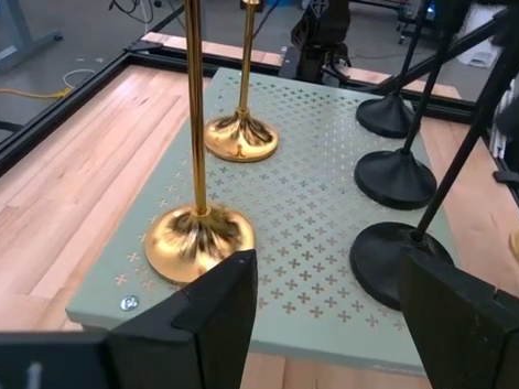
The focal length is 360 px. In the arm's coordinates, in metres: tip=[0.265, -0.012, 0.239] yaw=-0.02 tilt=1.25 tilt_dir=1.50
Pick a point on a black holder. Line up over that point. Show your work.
Black holder: pixel (386, 240)
Where the gripper would land: below the image
Offset right in the image ≈ 0.062 m
Offset up in the image ≈ 0.097 m
Image right, in the arm's axes = (cos(yaw), sin(yaw)) = (cos(-0.02), sin(-0.02)) = (1.000, -0.020)
Image up, in the arm's axes = (-sin(yaw), cos(yaw)) = (0.020, 1.000)
Move = offset right × image right + offset up × image up = 0.062 × (1.000, -0.020) + 0.097 × (0.020, 1.000) = (0.064, 0.096) m
New position = tip + move = (0.265, -0.012) + (0.064, 0.096) = (0.329, 0.084) m
Distance to move = √(0.064² + 0.096²) = 0.115 m
Lined up to begin with (within 0.02 m)? 0.115 ≥ 0.02, so no
